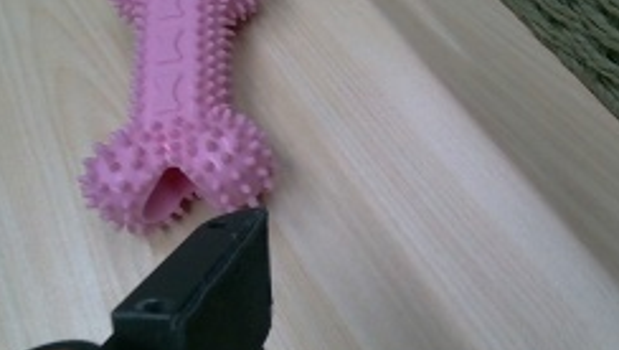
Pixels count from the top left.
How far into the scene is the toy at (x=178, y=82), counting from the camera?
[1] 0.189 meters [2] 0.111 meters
1
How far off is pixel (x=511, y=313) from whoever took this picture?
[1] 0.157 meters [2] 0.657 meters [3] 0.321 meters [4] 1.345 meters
1
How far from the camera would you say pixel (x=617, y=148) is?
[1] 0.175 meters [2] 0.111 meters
1
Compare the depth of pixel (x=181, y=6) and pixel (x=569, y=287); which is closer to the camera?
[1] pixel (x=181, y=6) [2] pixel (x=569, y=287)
2
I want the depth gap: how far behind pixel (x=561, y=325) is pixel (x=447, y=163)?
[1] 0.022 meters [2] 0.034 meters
2
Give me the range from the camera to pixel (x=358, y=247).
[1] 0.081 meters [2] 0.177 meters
2
